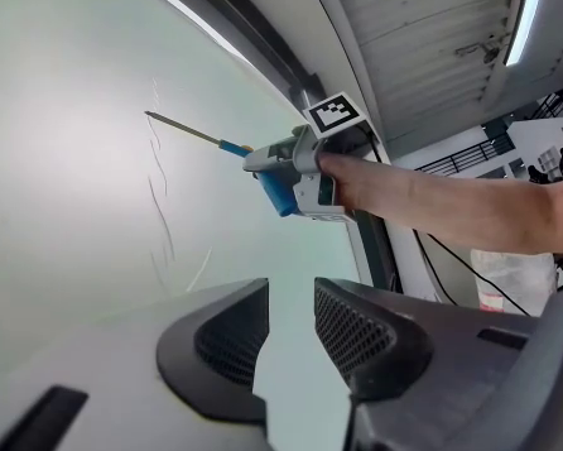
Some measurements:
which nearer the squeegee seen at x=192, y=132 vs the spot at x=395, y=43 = squeegee seen at x=192, y=132
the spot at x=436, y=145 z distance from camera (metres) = 2.47
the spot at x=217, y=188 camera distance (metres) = 0.30
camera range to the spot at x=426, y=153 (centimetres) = 258
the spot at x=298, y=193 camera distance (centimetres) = 24
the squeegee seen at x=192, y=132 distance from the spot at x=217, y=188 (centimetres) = 10
